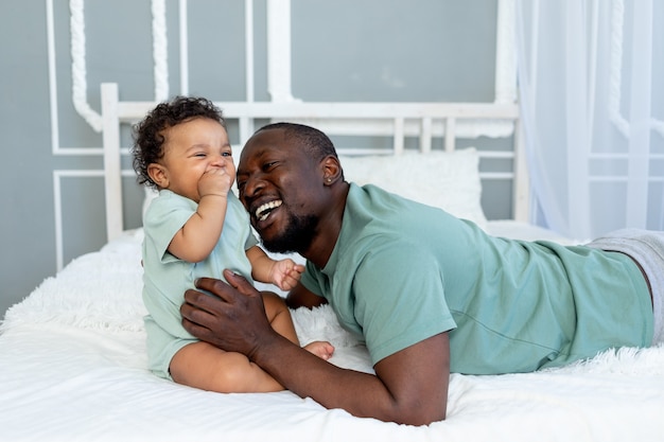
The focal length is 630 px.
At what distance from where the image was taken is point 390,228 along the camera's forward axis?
104cm

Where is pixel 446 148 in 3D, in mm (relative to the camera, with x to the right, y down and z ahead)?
(487, -308, 2682)

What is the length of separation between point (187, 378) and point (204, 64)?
6.26ft

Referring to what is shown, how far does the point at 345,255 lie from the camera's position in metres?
1.08

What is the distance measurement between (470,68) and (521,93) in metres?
0.29

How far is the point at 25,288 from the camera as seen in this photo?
2.84 meters

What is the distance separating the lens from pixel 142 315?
1.43 meters

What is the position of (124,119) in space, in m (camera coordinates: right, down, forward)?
(-0.87, -0.43, 2.62)

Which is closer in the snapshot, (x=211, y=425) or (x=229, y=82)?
(x=211, y=425)

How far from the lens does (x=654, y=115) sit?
5.29ft

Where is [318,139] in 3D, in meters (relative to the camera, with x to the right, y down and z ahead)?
(-0.03, -0.16, 1.24)

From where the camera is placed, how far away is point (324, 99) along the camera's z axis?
273 centimetres

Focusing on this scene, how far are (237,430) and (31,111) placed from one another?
2.35 meters

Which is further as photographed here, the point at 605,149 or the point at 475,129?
the point at 475,129

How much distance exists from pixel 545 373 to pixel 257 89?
1951mm

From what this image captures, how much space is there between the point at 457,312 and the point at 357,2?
76.3 inches

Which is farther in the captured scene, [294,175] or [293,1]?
[293,1]

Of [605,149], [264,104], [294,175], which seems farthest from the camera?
[264,104]

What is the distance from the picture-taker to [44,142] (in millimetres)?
2738

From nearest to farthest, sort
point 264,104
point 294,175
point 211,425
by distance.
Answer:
point 211,425
point 294,175
point 264,104

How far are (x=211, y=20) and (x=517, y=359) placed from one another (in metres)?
2.10

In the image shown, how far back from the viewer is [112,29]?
2.68m

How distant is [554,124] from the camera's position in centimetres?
223
